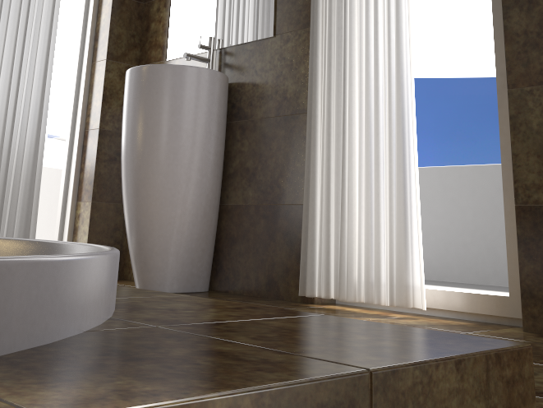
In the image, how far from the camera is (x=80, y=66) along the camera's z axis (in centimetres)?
370

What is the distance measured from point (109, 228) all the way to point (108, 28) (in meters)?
1.01

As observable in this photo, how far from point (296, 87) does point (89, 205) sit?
128cm

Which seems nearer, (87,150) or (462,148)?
(87,150)

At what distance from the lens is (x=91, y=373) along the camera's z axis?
65 centimetres

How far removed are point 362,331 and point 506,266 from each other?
4284 millimetres

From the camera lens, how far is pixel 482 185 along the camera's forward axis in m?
5.16

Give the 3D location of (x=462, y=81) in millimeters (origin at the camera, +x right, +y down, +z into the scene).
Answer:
(4490, -2804, 16582)

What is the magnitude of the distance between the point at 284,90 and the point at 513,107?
3.32 ft

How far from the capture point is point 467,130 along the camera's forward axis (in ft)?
54.3

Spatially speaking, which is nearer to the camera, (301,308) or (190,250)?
(301,308)

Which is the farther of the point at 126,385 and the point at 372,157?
the point at 372,157

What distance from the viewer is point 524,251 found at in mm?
2239

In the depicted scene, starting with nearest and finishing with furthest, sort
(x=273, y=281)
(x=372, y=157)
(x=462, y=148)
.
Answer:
(x=372, y=157)
(x=273, y=281)
(x=462, y=148)

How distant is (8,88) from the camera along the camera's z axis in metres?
3.17

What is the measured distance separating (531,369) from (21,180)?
2750mm

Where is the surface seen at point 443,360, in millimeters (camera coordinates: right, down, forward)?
(180, 158, 822)

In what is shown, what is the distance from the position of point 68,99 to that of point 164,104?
3.50 ft

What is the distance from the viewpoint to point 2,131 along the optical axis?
3.16 meters

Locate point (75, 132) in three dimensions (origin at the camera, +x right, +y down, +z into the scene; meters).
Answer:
(-1.02, -0.36, 3.69)

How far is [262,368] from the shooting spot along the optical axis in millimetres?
712

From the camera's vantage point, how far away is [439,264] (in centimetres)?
539

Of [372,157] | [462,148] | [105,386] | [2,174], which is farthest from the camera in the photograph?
[462,148]
